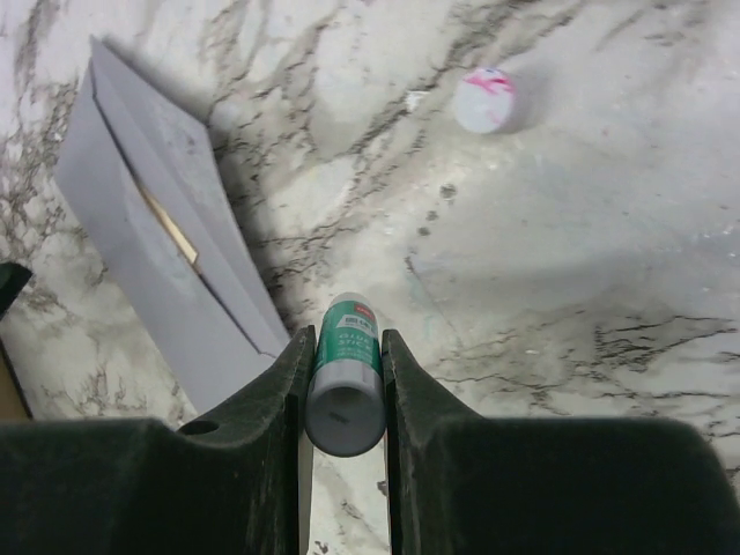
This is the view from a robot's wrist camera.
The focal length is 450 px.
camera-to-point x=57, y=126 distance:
31.6 centimeters
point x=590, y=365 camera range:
16.4 centimeters
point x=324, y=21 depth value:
18.5 centimeters
